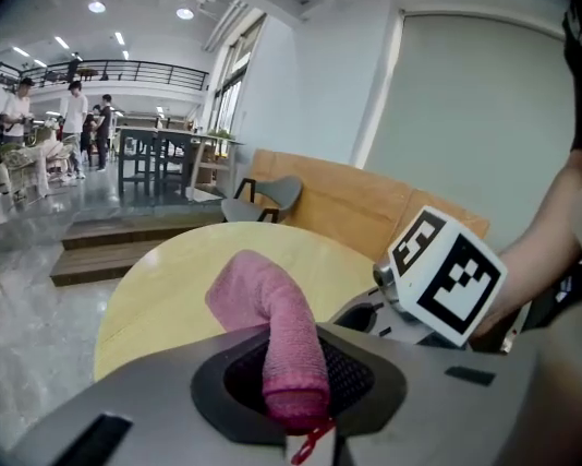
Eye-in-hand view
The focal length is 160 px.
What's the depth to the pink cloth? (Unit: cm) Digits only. 7.9
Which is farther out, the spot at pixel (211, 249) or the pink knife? Not in view
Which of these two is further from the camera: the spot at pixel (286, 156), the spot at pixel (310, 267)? spot at pixel (286, 156)
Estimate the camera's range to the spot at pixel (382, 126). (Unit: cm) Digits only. 97.3
